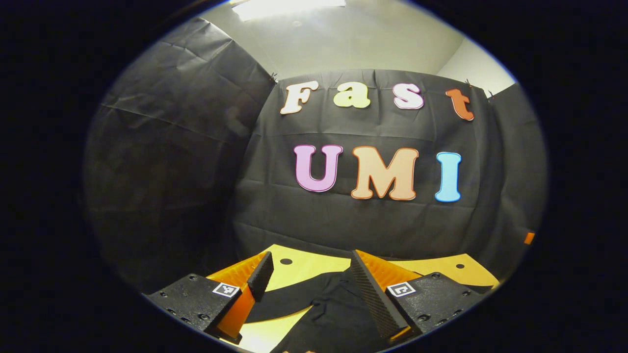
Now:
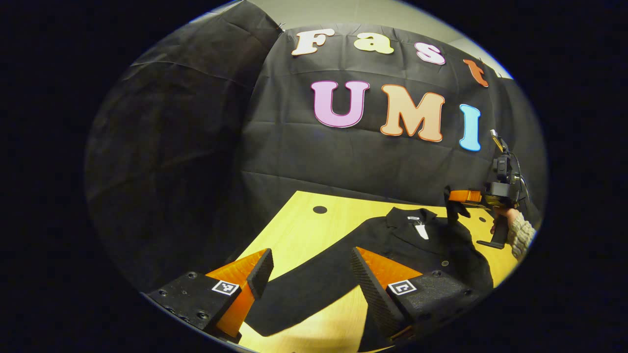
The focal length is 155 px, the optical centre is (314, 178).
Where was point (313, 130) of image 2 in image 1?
[295, 192]
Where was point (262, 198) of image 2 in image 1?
[248, 246]
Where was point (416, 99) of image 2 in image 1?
[387, 159]
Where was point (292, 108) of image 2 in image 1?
[278, 170]
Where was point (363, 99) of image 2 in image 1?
[337, 164]
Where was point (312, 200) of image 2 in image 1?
[282, 254]
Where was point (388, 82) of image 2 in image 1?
[360, 142]
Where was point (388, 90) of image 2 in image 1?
[359, 153]
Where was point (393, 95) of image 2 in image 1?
[363, 158]
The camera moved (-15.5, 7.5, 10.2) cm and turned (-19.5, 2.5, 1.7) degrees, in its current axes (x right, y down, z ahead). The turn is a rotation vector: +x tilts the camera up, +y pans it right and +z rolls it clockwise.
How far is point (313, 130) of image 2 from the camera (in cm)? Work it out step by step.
In image 1: (295, 192)
Lens distortion: too large to triangulate
Depth by eye: about 76.7 cm
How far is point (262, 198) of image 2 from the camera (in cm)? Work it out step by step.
In image 1: (248, 246)
Lens distortion: too large to triangulate
Depth by eye: about 92.2 cm
